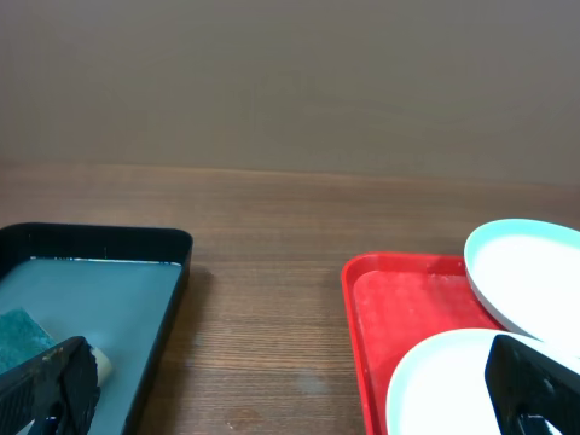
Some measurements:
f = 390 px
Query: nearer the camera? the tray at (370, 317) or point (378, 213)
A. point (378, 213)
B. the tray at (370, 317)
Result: B.
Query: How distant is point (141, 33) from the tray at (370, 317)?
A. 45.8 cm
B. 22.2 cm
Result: A.
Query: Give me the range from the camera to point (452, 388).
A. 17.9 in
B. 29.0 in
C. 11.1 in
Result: C.
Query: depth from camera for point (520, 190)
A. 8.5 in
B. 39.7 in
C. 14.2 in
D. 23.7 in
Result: D.
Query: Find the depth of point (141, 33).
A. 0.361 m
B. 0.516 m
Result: B.
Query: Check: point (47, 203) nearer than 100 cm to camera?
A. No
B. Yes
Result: B.
